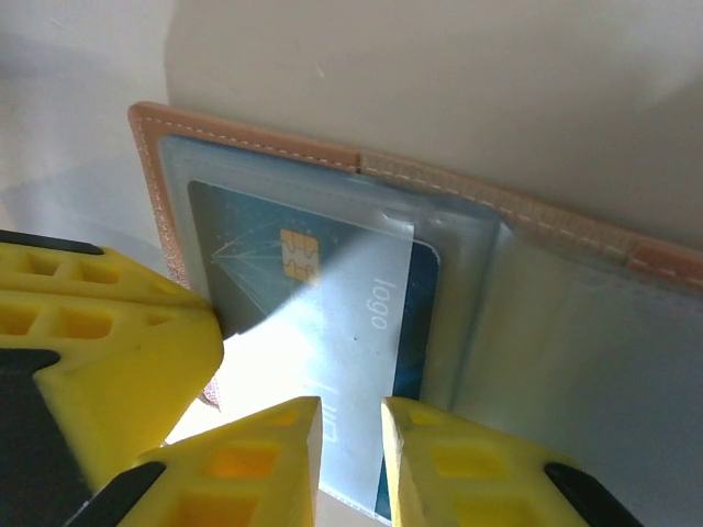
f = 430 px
[request] Suppose the card holder at [565, 339] gets nudged to the left in the picture; would it end up more centred?
A) no B) yes
[reply] B
[request] If this photo were mirrored left to right, would the part of the card holder at [565, 339] end up on the left half?
A) yes B) no
[reply] A
